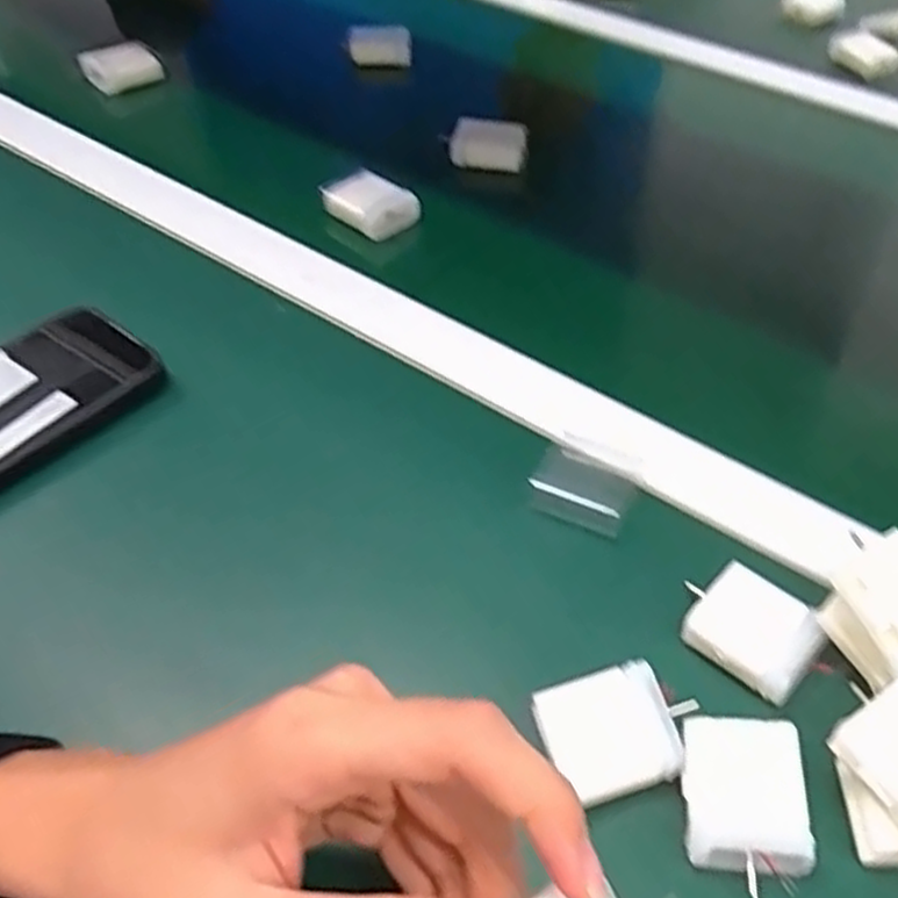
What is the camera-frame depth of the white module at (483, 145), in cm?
62.3
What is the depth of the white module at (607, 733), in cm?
32.6
